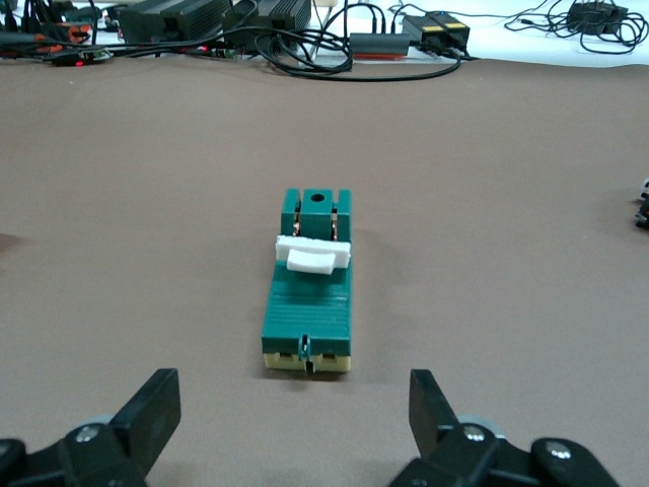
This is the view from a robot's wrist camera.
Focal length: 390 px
> How far away from the viewer does pixel <633, 134> sit?
15.9 inches
> Give the depth of pixel <352, 450> relative to the camera.
6.8 inches
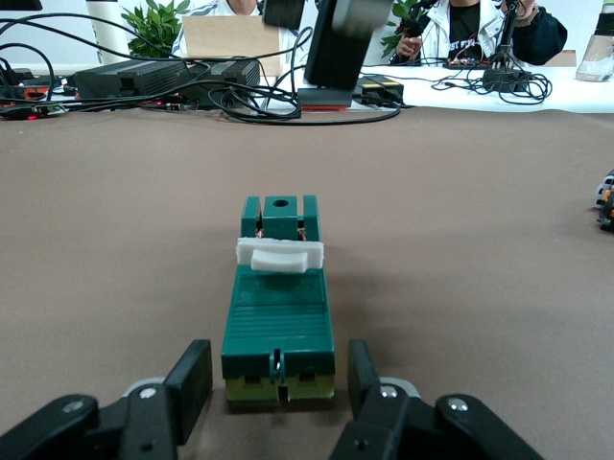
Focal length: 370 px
> How far away from the viewer does pixel <468, 379> sit?
6.4 inches
> Give the depth of pixel <506, 241> relative to the camera.
10.2 inches
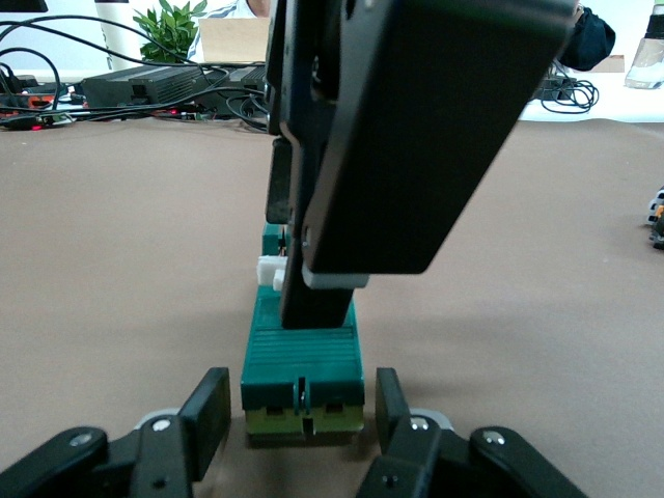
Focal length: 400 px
> How far away from the viewer does pixel <519, 473> sit?
3.6 inches
> Give the depth of pixel <253, 297> relative to the camera.
8.9 inches
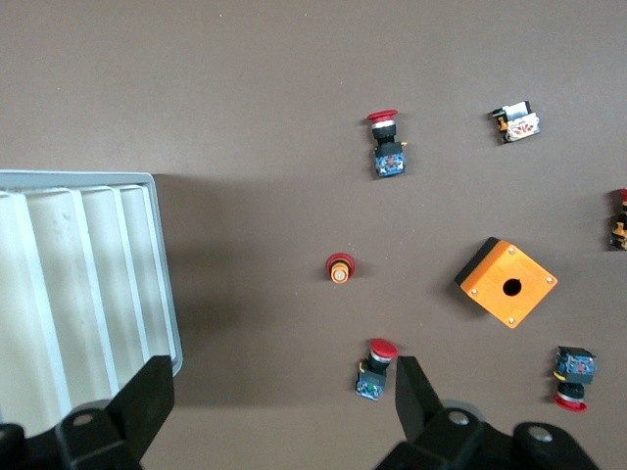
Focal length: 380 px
> How far away from the viewer does pixel <341, 123> sit?
19.1 inches
> Give the depth of pixel <382, 286> relative to the camera.
20.4 inches
